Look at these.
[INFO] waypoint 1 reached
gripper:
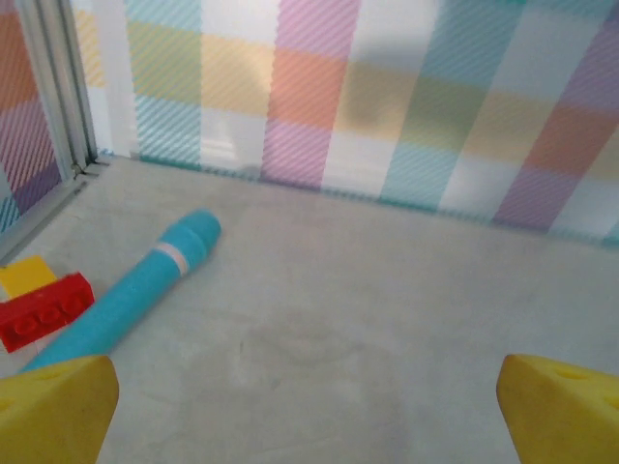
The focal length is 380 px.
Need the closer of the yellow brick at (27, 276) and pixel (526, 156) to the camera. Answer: The yellow brick at (27, 276).
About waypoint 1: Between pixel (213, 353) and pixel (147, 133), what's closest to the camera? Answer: Pixel (213, 353).
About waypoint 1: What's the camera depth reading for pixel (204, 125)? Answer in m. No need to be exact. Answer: Roughly 0.51 m.
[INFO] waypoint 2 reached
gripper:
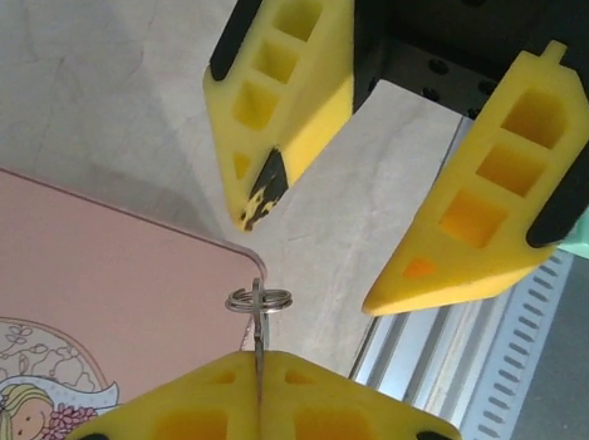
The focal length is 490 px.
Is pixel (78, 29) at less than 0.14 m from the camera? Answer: No.
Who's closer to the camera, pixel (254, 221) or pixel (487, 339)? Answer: Pixel (254, 221).
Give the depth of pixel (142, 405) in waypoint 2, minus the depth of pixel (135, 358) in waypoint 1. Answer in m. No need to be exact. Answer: -0.22 m.
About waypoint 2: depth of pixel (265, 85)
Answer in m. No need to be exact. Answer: Roughly 0.12 m.
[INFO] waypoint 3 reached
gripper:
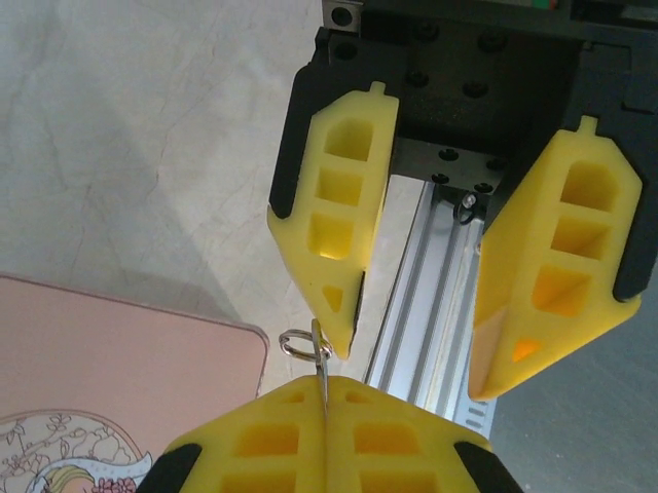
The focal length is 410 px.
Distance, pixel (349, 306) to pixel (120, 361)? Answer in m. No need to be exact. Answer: Roughly 0.20 m.
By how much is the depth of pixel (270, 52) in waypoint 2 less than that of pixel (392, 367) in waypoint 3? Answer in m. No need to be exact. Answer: 0.25 m.
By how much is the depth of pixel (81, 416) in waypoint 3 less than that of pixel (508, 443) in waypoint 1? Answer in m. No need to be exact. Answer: 0.06 m.
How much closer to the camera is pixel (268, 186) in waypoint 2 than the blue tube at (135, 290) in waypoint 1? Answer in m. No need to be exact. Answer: 0.18 m.
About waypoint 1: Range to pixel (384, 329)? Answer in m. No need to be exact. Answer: Roughly 0.35 m.
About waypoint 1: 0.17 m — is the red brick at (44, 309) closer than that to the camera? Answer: No.
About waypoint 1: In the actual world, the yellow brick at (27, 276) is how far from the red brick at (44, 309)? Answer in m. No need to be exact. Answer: Roughly 0.04 m.
